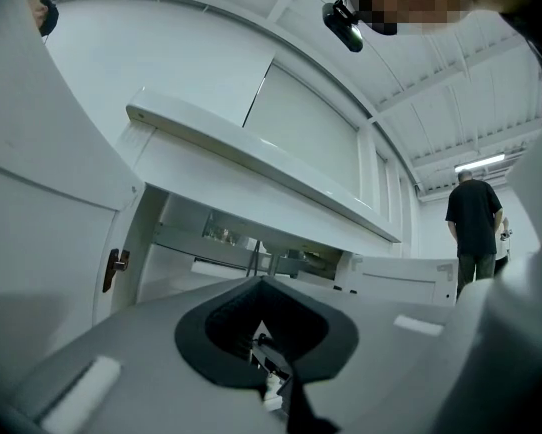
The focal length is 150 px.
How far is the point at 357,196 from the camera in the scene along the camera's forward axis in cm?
163.3

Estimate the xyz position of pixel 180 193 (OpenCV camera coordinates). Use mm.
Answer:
(-136, -34, 202)

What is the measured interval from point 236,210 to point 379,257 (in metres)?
0.386

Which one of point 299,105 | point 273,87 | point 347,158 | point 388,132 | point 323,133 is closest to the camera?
point 273,87

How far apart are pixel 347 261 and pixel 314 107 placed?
1.712 metres

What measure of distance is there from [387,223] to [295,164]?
0.464 m

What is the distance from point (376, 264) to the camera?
0.359m

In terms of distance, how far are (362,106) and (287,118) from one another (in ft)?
5.065

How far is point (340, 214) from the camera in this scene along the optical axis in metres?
0.398

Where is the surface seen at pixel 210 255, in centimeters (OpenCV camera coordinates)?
(-25.6, 16.8, 60.9)

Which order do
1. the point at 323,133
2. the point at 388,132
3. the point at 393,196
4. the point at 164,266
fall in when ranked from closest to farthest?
the point at 164,266
the point at 323,133
the point at 388,132
the point at 393,196

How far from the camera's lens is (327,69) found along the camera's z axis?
1.270 m

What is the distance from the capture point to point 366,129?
179.5cm

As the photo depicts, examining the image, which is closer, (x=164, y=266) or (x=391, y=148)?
(x=164, y=266)

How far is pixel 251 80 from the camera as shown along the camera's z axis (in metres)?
0.820

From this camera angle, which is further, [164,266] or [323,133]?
[323,133]

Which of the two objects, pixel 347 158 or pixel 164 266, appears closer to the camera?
pixel 164 266

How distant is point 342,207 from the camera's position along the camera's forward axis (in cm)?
35.6

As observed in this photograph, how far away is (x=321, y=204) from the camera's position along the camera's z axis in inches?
14.11

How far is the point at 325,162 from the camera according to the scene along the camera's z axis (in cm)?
137.4

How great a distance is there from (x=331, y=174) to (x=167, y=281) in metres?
1.515

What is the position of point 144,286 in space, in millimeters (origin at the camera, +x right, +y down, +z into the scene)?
(-517, 304, 485)

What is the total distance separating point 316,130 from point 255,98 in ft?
2.282
